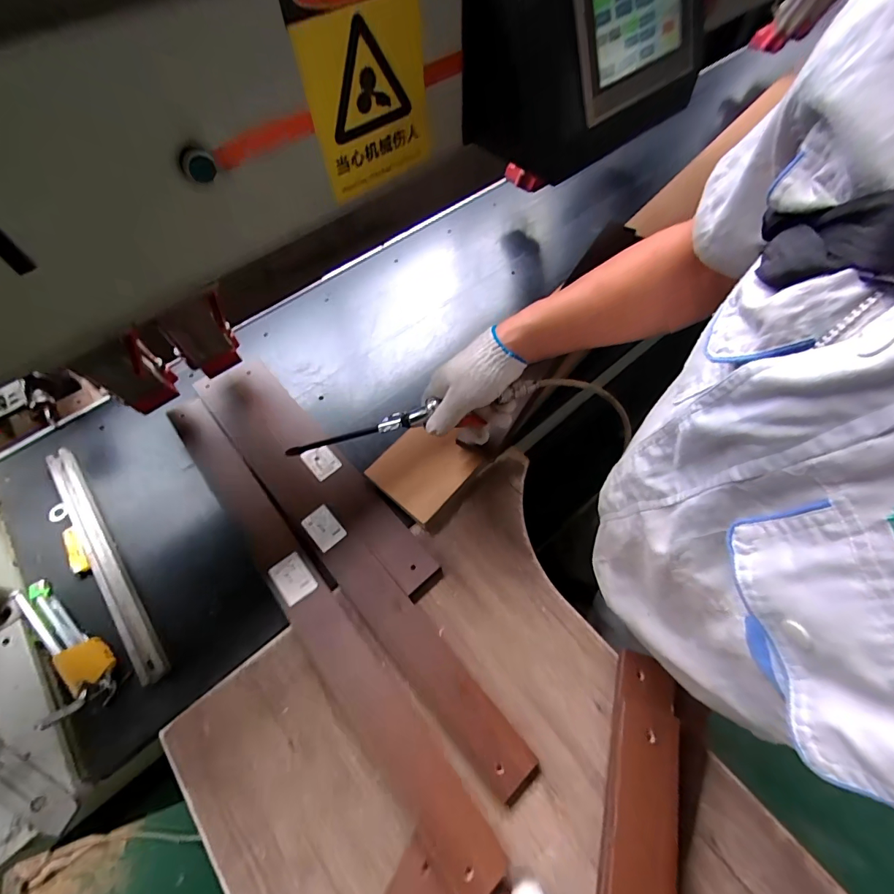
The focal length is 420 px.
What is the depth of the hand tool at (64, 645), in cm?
52.5
